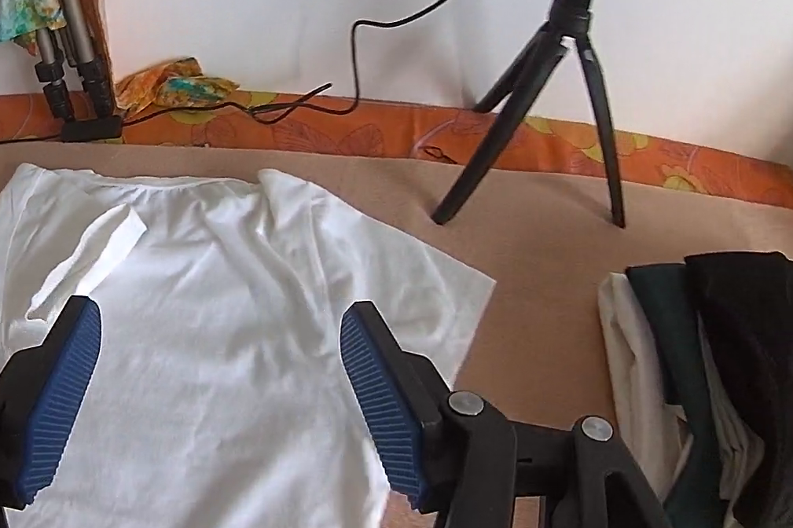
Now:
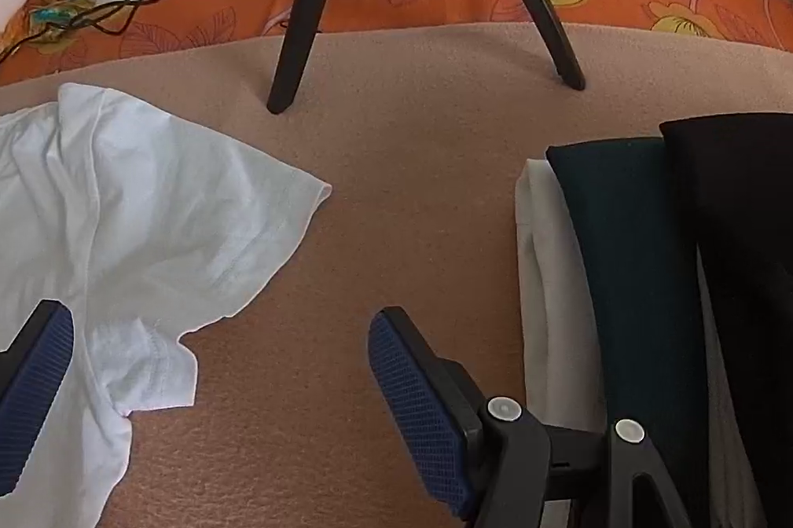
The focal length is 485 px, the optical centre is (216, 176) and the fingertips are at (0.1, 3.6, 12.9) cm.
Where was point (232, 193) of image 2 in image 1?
[433, 282]
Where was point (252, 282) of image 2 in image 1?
[460, 345]
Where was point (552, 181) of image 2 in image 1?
[629, 289]
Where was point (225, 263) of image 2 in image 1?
[443, 332]
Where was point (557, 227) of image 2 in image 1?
[637, 319]
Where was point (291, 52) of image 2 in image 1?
[466, 183]
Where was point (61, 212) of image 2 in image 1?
[291, 286]
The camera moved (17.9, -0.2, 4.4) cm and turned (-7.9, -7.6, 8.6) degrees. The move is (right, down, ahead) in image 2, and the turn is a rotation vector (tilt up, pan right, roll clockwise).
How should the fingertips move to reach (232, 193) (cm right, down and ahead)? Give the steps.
In image 1: (433, 282)
Lens distortion: too large to triangulate
Estimated depth ≈ 23.4 cm
Right of the camera = (x - centre x) × depth / focal length = (232 - 216) × 23.4 / 485 = 0.8 cm
Down from the camera = (y - centre y) × depth / focal length = (193 - 176) × 23.4 / 485 = 0.8 cm
From the fingertips = (right, down, depth) - fingertips = (0.8, 0.8, 23.4) - (0.1, 3.6, 12.9) = (0.7, -2.8, 10.5) cm
Would closing now pinch that exact spot? no
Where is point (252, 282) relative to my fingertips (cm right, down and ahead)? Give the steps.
In image 1: (460, 345)
Lens distortion: too large to triangulate
Estimated depth ≈ 20.1 cm
Right of the camera = (x - centre x) × depth / focal length = (252 - 216) × 20.1 / 485 = 1.5 cm
Down from the camera = (y - centre y) × depth / focal length = (282 - 176) × 20.1 / 485 = 4.4 cm
From the fingertips = (right, down, depth) - fingertips = (1.5, 4.4, 20.1) - (0.1, 3.6, 12.9) = (1.4, 0.8, 7.2) cm
Would closing now pinch that exact spot? no
